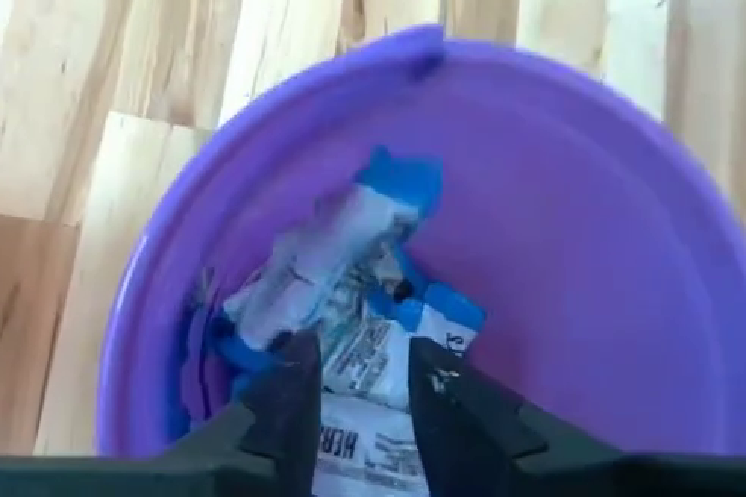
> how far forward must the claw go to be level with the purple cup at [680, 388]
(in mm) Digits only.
26
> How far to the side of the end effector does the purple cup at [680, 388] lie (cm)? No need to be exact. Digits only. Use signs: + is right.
+9
